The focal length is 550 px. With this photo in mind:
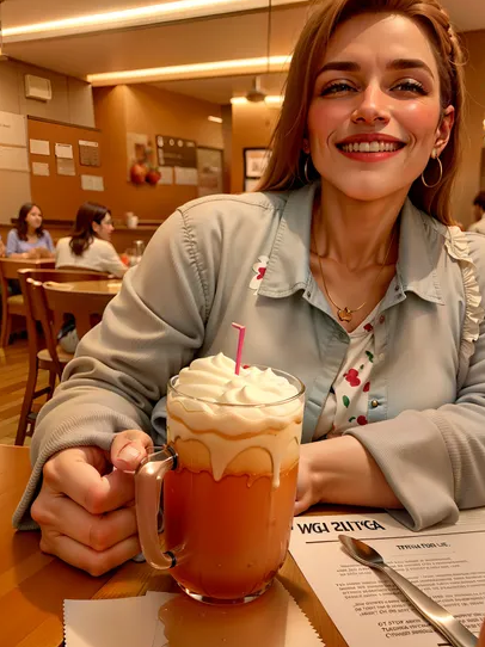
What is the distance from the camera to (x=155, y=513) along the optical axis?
0.56 metres

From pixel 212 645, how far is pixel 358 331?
2.37ft

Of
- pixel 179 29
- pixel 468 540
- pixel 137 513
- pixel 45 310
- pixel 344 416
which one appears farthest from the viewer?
pixel 179 29

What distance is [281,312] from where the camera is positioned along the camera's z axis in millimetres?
1095

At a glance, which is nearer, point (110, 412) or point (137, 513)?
point (137, 513)

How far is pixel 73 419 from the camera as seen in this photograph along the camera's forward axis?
0.81 m

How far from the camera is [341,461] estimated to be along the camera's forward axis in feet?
2.86

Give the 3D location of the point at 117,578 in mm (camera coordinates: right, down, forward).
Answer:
(-151, 308, 655)

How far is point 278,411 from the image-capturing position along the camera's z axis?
576mm

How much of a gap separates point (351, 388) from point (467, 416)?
0.73 ft

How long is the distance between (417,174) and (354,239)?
7.3 inches

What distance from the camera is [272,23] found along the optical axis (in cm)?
647

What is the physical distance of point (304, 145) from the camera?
126 cm

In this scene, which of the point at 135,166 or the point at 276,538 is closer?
the point at 276,538

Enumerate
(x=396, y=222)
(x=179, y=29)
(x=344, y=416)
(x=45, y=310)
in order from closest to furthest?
(x=344, y=416) < (x=396, y=222) < (x=45, y=310) < (x=179, y=29)

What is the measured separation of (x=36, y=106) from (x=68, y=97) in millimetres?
700

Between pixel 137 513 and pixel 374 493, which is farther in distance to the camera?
pixel 374 493

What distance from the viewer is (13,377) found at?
486 centimetres

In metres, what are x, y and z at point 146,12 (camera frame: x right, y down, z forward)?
(-1.13, -3.68, 6.67)

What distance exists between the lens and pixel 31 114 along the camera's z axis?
8468 mm

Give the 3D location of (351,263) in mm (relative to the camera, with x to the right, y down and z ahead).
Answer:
(250, -137, 1253)

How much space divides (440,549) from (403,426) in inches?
8.8

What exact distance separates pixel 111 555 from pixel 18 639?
0.45 feet
